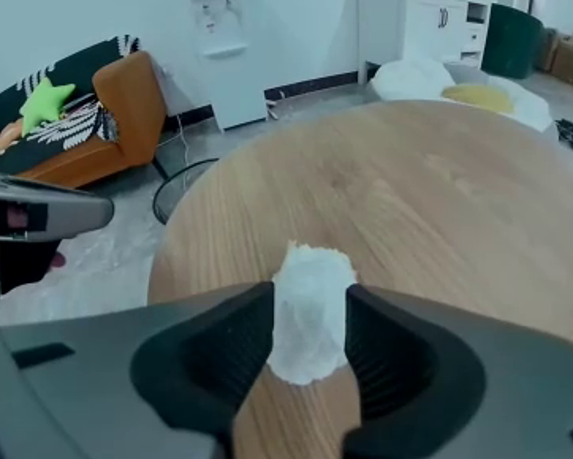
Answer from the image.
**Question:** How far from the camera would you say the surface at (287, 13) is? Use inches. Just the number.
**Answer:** 41.5

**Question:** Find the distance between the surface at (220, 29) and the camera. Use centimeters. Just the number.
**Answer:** 86.3

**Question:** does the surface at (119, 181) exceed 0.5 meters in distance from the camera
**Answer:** Yes

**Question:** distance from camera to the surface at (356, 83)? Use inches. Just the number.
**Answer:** 60.1

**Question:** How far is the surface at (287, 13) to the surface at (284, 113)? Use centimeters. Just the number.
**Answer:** 63.5

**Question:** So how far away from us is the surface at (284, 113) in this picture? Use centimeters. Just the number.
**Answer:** 132.4

